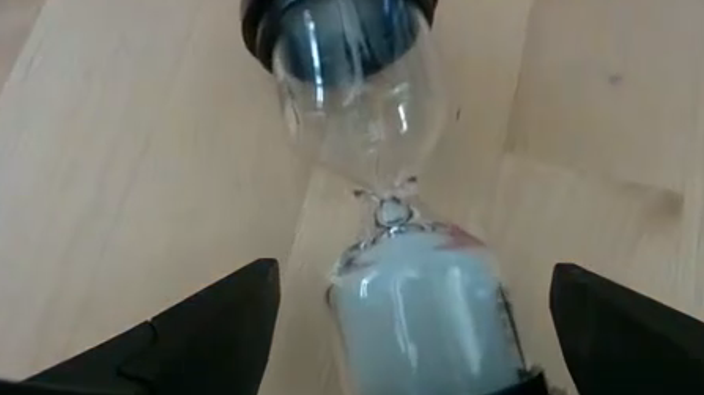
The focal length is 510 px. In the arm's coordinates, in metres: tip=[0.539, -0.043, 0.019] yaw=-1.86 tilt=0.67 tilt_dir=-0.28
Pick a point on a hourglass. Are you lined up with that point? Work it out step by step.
Hourglass: at (385, 205)
Spot straight below the gripper: (412, 282)
Gap right in the picture ≈ -0.006 m
Gap up in the picture ≈ 0.016 m
Picture right, in the arm's axes = (cos(yaw), sin(yaw)) = (cos(-1.86), sin(-1.86)) = (-0.285, -0.958)
Picture up, in the arm's axes = (-sin(yaw), cos(yaw)) = (0.958, -0.285)
Move = gap right × picture right + gap up × picture up = -0.006 × (-0.285, -0.958) + 0.016 × (0.958, -0.285) = (0.017, 0.001) m
Target = tip + move = (0.539, -0.043) + (0.017, 0.001) = (0.556, -0.042) m
Length of the move = √(0.017² + 0.001²) = 0.017 m
Lined up (within 0.02 m)? 0.017 < 0.02, so yes
